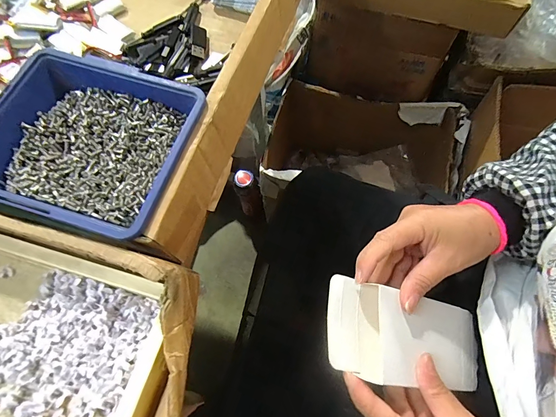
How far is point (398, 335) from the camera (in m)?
0.257
